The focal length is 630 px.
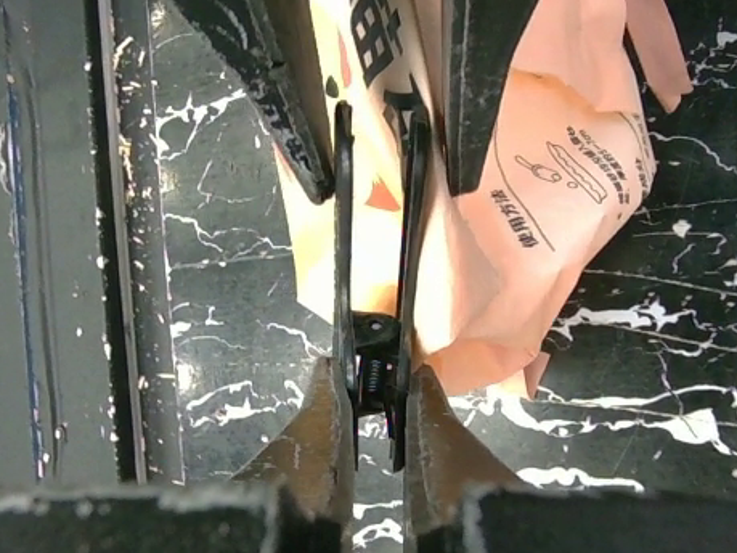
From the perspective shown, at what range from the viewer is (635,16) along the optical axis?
0.248m

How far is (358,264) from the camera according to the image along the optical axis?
0.137 meters

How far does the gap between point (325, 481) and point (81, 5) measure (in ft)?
1.257

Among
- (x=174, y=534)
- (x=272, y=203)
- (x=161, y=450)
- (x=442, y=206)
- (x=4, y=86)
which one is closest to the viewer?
(x=174, y=534)

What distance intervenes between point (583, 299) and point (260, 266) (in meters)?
0.160

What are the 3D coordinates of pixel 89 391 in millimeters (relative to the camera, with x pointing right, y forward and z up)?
(-161, 366, -67)

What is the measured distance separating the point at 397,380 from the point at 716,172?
7.42 inches

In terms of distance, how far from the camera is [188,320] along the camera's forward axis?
342 millimetres

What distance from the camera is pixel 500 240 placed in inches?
5.85

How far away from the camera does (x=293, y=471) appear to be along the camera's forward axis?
0.085 m

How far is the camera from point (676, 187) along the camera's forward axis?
0.824 ft

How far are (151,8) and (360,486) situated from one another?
0.283 meters

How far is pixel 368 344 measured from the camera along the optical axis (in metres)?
0.128

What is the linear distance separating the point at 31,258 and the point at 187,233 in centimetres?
11.3

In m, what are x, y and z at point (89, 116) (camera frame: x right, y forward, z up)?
(-0.162, 0.372, 0.092)

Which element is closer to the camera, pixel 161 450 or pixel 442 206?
pixel 442 206

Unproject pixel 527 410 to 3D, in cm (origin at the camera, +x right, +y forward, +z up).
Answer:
(7.0, 27.1, -5.9)

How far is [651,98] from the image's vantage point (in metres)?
0.255

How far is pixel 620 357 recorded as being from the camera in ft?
0.843

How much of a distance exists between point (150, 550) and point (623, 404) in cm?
25.6

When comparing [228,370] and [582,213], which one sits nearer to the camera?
[582,213]

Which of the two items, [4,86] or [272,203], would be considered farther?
[4,86]

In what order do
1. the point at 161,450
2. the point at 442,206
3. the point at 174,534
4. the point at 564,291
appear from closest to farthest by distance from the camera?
the point at 174,534
the point at 442,206
the point at 564,291
the point at 161,450
